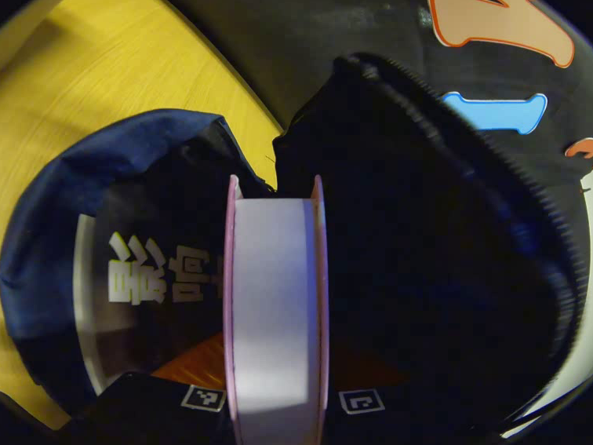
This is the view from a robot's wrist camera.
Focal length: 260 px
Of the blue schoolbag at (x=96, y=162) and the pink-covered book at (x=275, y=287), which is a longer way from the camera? blue schoolbag
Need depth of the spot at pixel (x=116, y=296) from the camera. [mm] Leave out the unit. 114
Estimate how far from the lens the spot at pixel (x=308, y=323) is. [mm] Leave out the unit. 76
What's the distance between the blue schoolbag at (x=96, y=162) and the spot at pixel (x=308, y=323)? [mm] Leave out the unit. 142
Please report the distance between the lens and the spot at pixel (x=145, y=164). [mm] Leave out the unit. 137
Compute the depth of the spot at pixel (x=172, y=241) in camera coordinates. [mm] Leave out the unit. 160
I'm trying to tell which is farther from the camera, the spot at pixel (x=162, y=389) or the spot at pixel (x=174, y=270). spot at pixel (x=174, y=270)
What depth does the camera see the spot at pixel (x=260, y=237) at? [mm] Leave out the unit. 84
